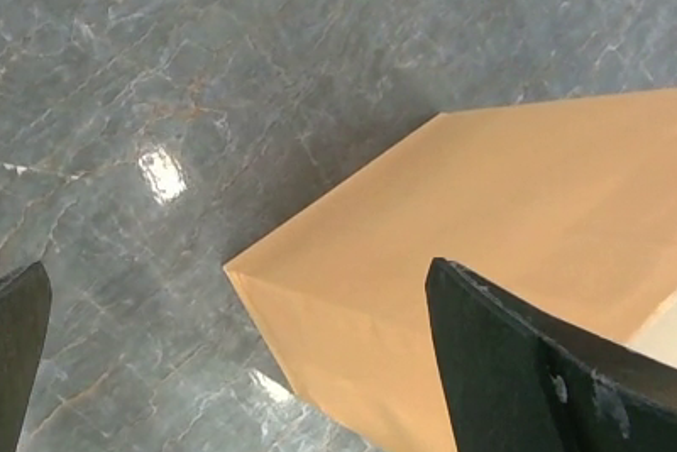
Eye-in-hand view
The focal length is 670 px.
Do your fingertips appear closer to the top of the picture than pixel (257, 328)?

Yes.

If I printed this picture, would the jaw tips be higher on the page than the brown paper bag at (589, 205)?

No.

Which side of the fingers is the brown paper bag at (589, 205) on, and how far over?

Right by 14.3 cm.

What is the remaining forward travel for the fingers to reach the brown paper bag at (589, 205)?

8.7 cm.

